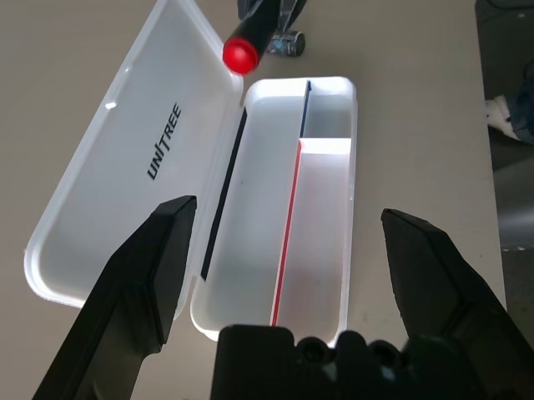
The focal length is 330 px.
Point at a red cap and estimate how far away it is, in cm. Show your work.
Pixel: (239, 54)
Endpoints: (226, 42), (254, 69)
Size in pixels = √((254 - 226)² + (69 - 42)²) = 39 px
Physical size ≈ 2.0 cm
Distance from the camera = focal length · physical size / size in pixels = 330 · 2.0 / 39 = 16.9 cm
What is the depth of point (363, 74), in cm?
27.5
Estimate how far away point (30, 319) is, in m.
0.223
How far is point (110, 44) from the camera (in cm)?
38.8
